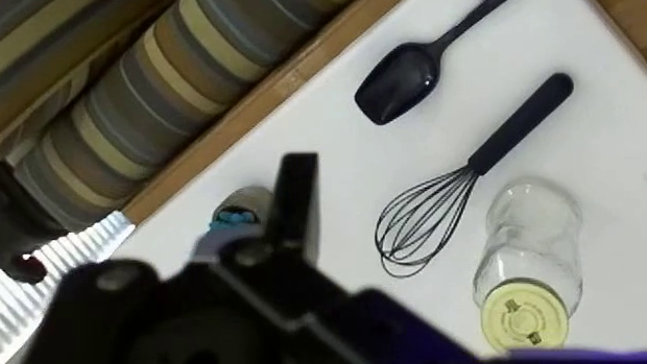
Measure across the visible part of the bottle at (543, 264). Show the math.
Actual span: about 8.4 cm
Edge pixels: (480, 264), (579, 264)
Span in the image = 579 - 480 = 99 px
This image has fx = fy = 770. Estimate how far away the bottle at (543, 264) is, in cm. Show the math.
Depth = focal length * actual span / span in the image = 770 * 8.4 / 99 = 65.3 cm
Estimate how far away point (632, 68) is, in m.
0.686
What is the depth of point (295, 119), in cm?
78.5
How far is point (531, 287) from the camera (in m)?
0.591
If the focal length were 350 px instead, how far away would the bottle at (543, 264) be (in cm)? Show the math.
Depth = focal length * actual span / span in the image = 350 * 8.4 / 99 = 29.7 cm
